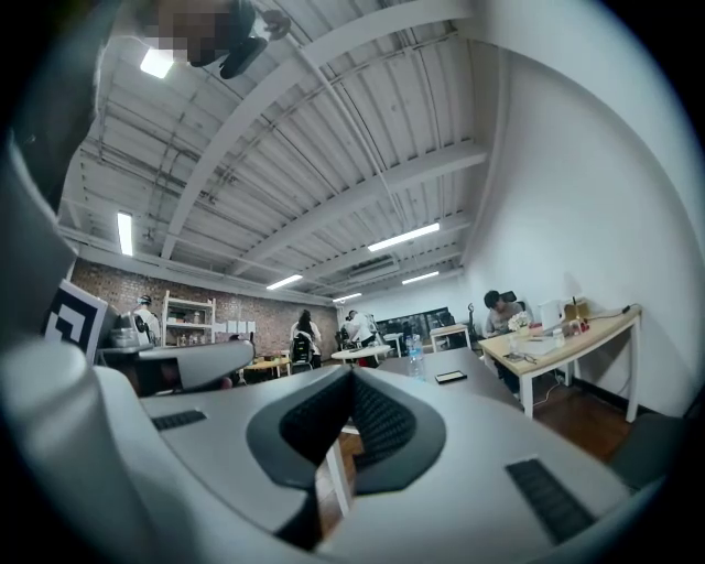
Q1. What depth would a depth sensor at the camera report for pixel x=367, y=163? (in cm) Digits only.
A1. 190

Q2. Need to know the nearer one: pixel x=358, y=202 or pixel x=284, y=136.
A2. pixel x=284, y=136

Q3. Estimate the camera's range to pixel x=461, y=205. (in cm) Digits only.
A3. 287

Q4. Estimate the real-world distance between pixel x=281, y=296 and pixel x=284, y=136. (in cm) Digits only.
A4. 456

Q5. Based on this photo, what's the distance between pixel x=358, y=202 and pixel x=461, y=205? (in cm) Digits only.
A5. 230

